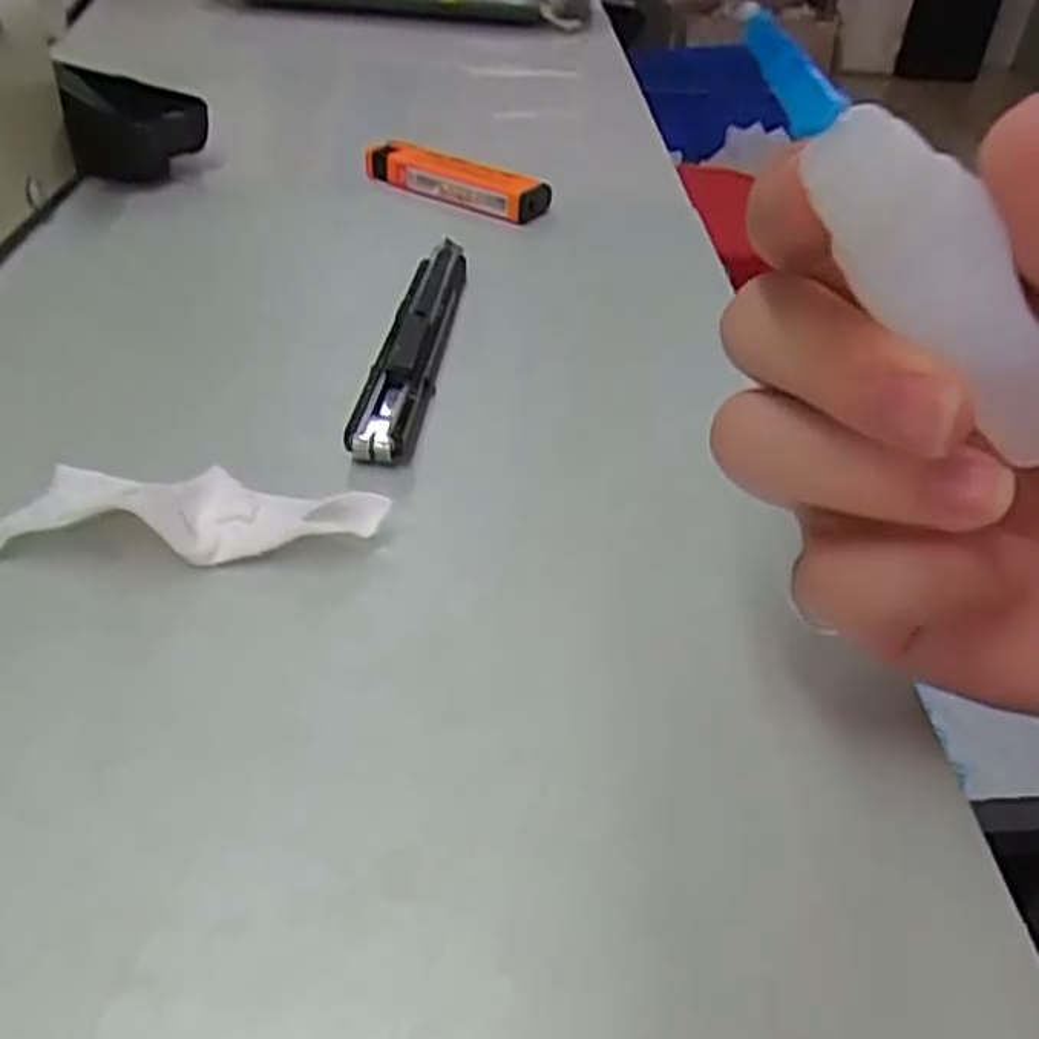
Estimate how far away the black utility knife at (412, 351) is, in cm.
30.2
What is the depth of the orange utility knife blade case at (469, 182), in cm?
40.3
